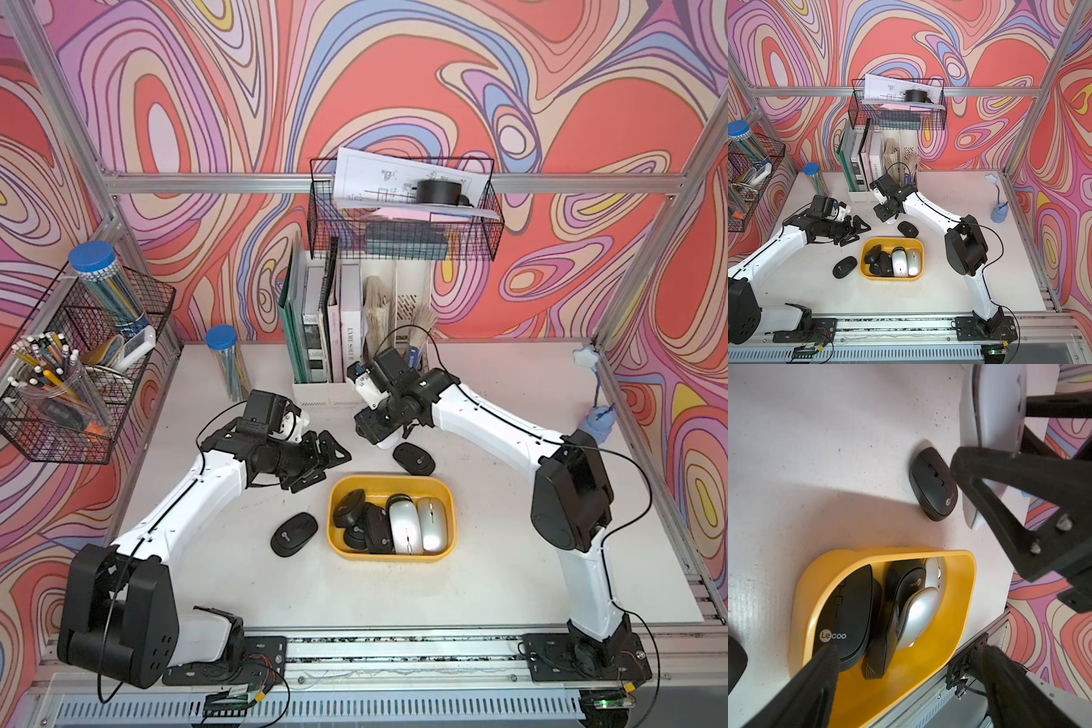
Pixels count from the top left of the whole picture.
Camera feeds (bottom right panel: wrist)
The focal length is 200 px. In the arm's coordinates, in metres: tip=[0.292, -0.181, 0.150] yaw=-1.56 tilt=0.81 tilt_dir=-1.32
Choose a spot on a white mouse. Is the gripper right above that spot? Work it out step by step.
White mouse: at (995, 409)
Where the gripper would land: (801, 568)
Offset right in the image ≈ 0.070 m
Offset up in the image ≈ 0.108 m
Image right, in the arm's axes = (cos(yaw), sin(yaw)) = (cos(-1.56), sin(-1.56)) = (0.011, -1.000)
Image up, in the arm's axes = (-sin(yaw), cos(yaw)) = (1.000, 0.011)
Move = offset right × image right + offset up × image up = 0.070 × (0.011, -1.000) + 0.108 × (1.000, 0.011) = (0.109, -0.069) m
Goal = tip + move = (0.292, -0.181) + (0.109, -0.069) = (0.401, -0.250) m
Length of the move = √(0.109² + (-0.069)²) = 0.129 m
Lined up (within 0.02 m)? 0.129 ≥ 0.02, so no
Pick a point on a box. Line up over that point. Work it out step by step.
Box: at (960, 609)
Where the gripper would land: (801, 568)
Offset right in the image ≈ 0.206 m
Offset up in the image ≈ -0.114 m
Image right, in the arm's axes = (cos(yaw), sin(yaw)) = (cos(-1.56), sin(-1.56)) = (0.011, -1.000)
Image up, in the arm's axes = (-sin(yaw), cos(yaw)) = (1.000, 0.011)
Move = offset right × image right + offset up × image up = 0.206 × (0.011, -1.000) + (-0.114) × (1.000, 0.011) = (-0.112, -0.207) m
Goal = tip + move = (0.292, -0.181) + (-0.112, -0.207) = (0.180, -0.388) m
Length of the move = √((-0.112)² + (-0.207)²) = 0.235 m
Lined up before the move (within 0.02 m)? 0.235 ≥ 0.02, so no
